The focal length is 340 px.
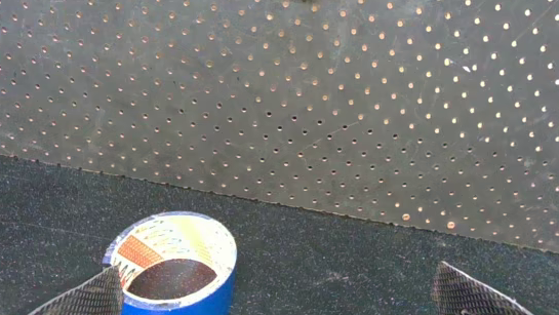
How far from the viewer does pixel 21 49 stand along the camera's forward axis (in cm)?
33.9

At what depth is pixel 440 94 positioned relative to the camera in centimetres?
31.2

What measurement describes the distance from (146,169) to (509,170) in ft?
1.265

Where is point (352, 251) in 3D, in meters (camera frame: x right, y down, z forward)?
(0.072, 0.094, 0.332)

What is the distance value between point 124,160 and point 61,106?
8.6 cm

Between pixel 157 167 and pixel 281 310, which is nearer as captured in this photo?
pixel 281 310

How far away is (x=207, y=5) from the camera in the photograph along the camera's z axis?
0.301m

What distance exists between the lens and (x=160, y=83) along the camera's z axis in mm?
337

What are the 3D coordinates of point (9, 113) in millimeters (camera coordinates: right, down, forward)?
(-300, -49, 370)

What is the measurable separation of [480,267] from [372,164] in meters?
0.150

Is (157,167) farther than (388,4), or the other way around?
(157,167)

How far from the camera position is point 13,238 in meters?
0.287

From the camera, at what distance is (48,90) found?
354 millimetres

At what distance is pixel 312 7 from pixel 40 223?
0.314m

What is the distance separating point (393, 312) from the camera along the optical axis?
27.7 centimetres

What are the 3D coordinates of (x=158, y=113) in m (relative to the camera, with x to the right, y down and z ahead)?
(-0.126, -0.046, 0.351)

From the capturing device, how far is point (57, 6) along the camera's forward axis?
0.316 m

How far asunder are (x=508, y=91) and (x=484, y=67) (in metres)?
0.034

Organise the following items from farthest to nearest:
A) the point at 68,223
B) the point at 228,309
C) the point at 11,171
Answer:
the point at 11,171
the point at 68,223
the point at 228,309

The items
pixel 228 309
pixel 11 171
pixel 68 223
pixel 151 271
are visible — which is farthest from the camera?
pixel 11 171

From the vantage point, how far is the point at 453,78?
0.304m

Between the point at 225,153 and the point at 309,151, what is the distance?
0.090 meters

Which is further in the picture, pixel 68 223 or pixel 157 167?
pixel 157 167
